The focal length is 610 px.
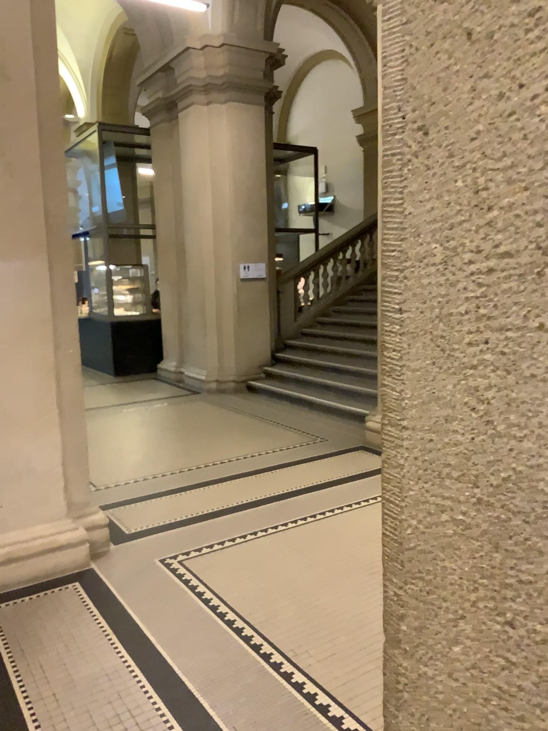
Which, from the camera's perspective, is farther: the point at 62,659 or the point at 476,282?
the point at 62,659

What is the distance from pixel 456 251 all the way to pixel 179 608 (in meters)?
3.02

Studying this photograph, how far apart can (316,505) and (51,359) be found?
2.06m

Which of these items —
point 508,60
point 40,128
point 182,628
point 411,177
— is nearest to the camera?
point 508,60

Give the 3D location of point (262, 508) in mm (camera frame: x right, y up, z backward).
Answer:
(-72, -1056, -4281)

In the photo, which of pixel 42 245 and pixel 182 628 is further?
pixel 42 245

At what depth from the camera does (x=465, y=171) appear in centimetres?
34

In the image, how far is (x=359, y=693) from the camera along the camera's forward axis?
2.35 meters

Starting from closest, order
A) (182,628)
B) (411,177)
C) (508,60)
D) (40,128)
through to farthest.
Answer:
1. (508,60)
2. (411,177)
3. (182,628)
4. (40,128)

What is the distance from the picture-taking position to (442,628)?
39 cm

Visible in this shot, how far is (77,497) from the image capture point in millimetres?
3631

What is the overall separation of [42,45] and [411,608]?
364 cm

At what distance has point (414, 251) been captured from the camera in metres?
0.37

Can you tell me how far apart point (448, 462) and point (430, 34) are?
0.25 m

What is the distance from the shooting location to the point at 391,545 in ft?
1.35

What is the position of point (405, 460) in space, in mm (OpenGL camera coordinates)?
(86, -66, -395)

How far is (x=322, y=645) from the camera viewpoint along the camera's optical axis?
267 centimetres

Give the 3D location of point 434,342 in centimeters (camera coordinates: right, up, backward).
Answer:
(10, 1, -37)

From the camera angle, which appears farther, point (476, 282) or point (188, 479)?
point (188, 479)

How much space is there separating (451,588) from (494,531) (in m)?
0.06

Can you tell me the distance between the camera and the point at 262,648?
2.66 m

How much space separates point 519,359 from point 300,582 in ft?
10.4

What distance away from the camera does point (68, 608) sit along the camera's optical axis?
9.98ft
